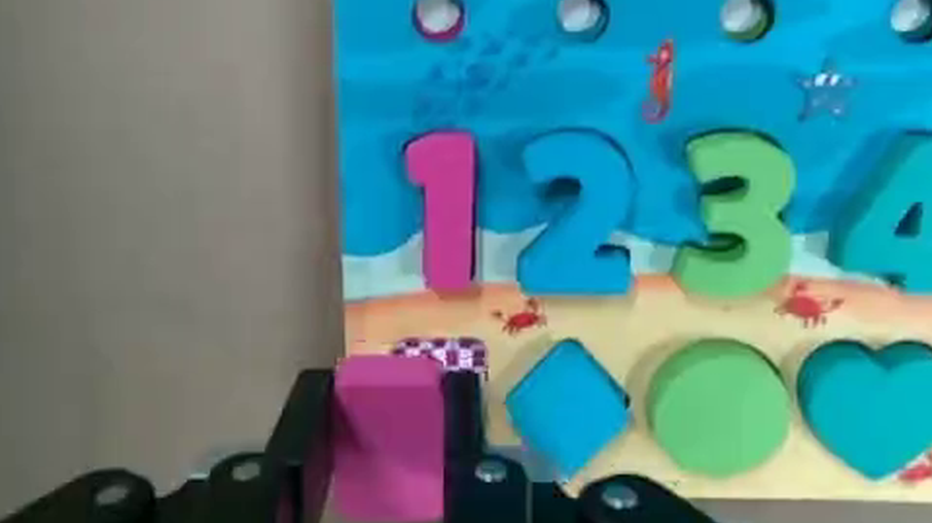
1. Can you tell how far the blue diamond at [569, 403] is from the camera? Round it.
About 0.19 meters.
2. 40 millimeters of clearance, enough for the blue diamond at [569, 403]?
Yes.
